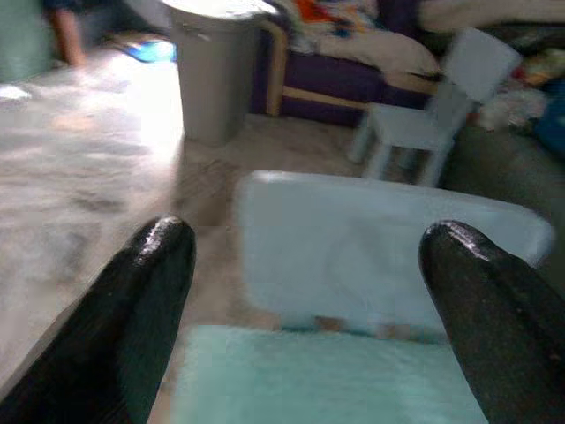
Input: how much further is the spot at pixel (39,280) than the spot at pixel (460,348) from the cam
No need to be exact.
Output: 0.92m
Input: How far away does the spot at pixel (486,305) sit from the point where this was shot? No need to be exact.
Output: 0.07m
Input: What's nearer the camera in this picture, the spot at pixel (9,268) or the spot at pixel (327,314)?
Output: the spot at pixel (327,314)
